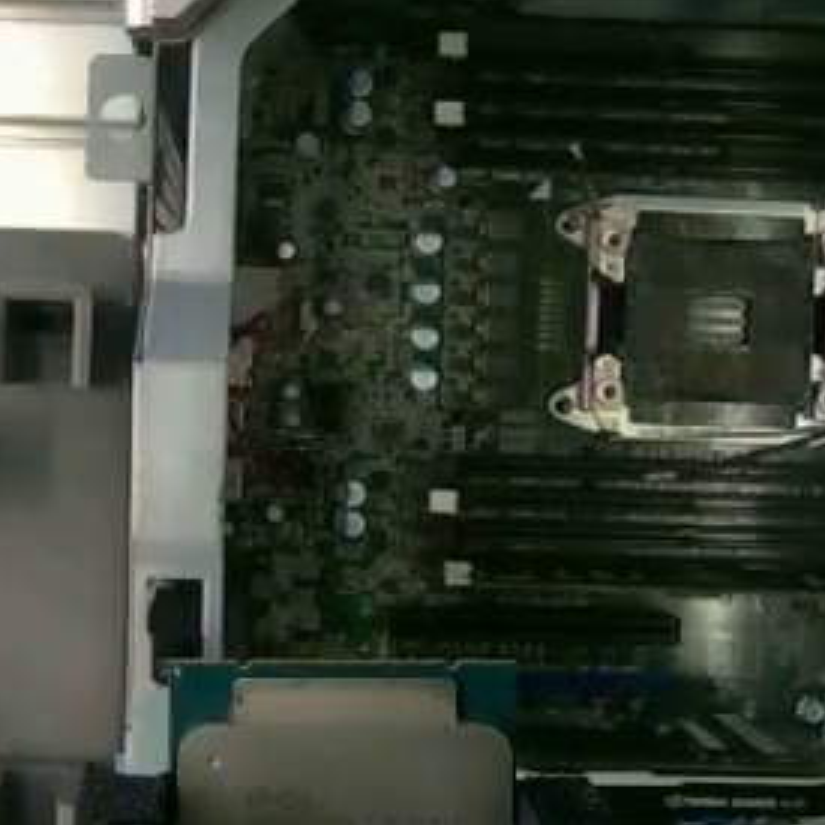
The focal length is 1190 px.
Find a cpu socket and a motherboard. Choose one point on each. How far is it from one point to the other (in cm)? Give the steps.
Cpu socket: at (727, 325), depth ≈ 36.7 cm
Motherboard: at (700, 376), depth ≈ 36.8 cm
Difference in the image plane ≈ 1.8 cm
Depth difference = 36.8 - 36.7 = 0.1 cm
Distance = √(difference in the image plane² + depth difference²) = √(1.8² + 0.1²) = 1.8 cm
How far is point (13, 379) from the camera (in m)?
0.356
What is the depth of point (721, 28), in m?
0.369
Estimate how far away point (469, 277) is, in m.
0.368
